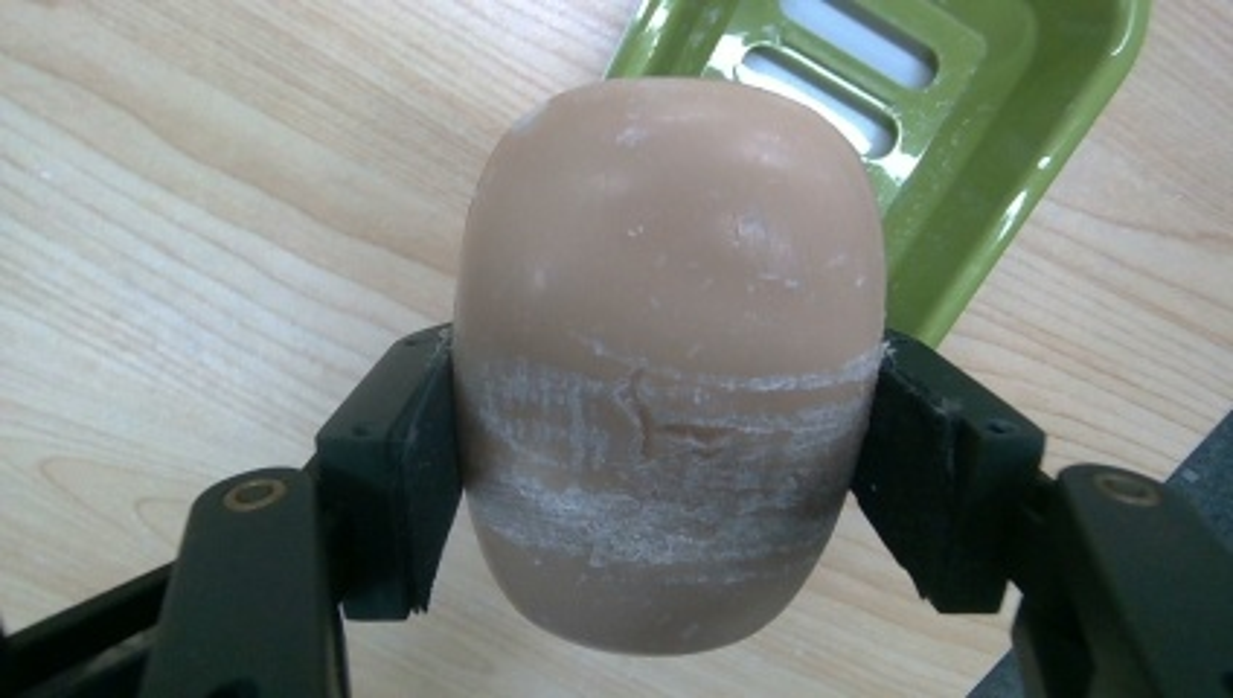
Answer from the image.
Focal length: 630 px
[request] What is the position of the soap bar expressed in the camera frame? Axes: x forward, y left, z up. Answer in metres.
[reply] [0.069, -0.006, 0.004]
